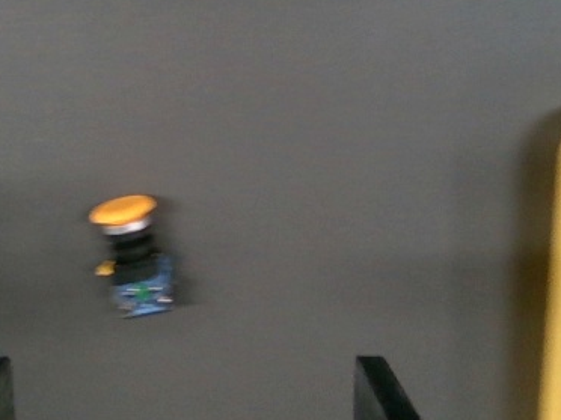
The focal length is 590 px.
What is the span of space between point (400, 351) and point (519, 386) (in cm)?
9.0

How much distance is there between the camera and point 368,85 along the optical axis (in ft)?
1.252

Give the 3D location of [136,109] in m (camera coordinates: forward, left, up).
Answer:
(0.374, 0.095, 0.067)

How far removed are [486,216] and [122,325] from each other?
262 millimetres

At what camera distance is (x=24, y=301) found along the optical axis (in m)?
0.404

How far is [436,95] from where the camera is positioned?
386 mm

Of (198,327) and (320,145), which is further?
(198,327)

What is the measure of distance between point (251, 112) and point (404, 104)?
3.92 inches

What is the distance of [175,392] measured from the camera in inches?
16.92

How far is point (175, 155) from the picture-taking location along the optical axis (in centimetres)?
38.4

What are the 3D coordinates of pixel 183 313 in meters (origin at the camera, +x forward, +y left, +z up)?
(0.414, 0.070, -0.073)

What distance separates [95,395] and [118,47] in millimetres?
252

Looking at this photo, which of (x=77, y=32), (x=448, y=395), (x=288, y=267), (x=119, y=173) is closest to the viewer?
(x=77, y=32)

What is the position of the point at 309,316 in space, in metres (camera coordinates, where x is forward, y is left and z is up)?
(0.421, -0.019, -0.075)

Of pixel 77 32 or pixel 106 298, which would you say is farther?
pixel 106 298

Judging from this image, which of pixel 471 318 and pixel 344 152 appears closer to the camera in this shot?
pixel 344 152

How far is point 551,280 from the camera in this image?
425 mm

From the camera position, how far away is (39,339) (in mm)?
412

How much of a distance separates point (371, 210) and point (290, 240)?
58 millimetres

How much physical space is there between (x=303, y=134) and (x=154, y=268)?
0.132 m

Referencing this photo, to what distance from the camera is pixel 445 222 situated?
40.9cm

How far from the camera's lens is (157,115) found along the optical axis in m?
0.377

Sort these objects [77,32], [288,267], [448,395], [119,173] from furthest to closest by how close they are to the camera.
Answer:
[448,395]
[288,267]
[119,173]
[77,32]
